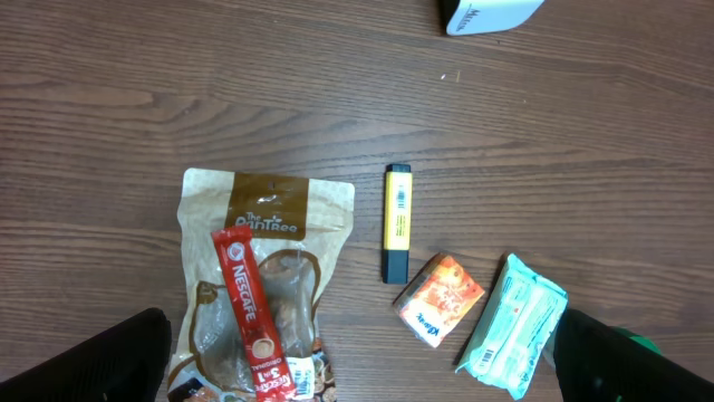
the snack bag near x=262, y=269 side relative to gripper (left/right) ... left
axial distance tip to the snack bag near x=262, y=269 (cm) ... 18.7
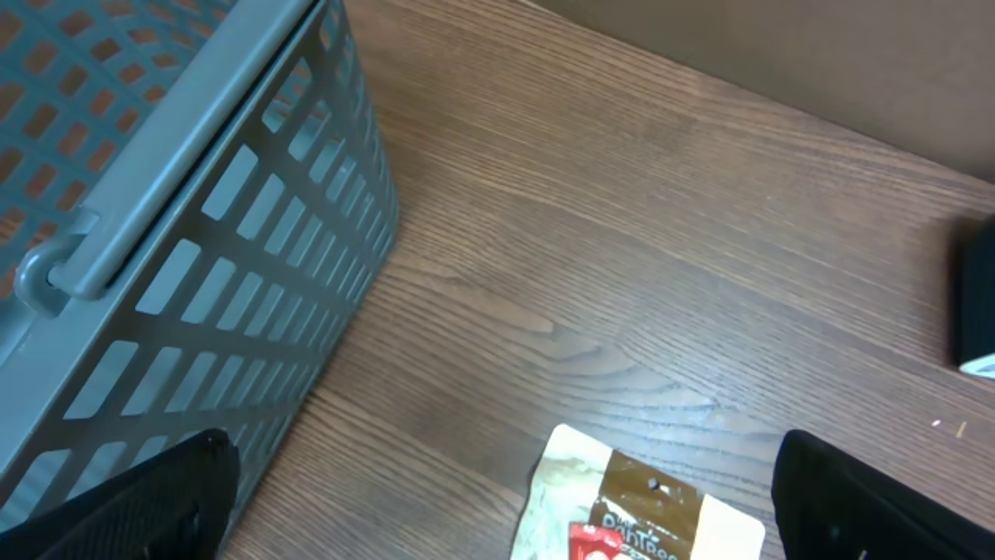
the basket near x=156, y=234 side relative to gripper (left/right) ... left
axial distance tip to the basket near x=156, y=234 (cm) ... 6.2
